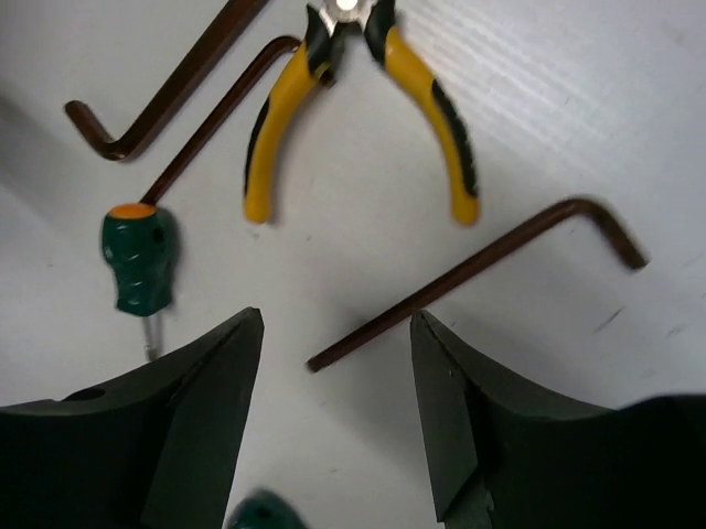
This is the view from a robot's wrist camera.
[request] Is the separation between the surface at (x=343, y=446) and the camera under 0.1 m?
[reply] Nope.
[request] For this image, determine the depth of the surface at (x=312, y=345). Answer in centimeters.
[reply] 23.2 cm.
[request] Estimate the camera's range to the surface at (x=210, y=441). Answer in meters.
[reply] 0.099 m.
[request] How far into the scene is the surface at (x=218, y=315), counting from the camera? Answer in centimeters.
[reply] 24.8 cm.
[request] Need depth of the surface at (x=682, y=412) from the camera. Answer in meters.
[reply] 0.033 m.
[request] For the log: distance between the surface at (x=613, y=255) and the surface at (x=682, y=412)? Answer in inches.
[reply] 6.5 in.
